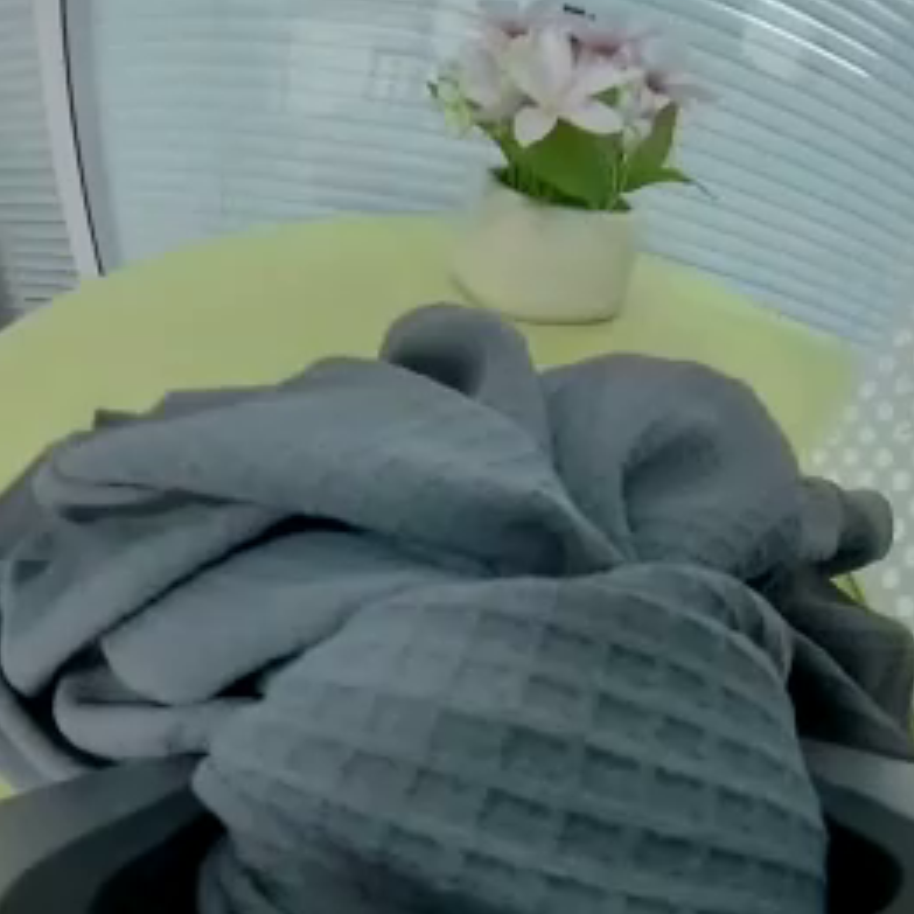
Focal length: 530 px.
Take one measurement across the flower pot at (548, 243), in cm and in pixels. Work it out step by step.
Physical span ≈ 11.9 cm
Opposite edges: (458, 242), (629, 279)
Span in the image = √((629 − 458)² + (279 − 242)²) = 175 px
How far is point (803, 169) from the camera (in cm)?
44.1
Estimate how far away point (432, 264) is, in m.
0.374
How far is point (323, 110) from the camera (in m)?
0.432
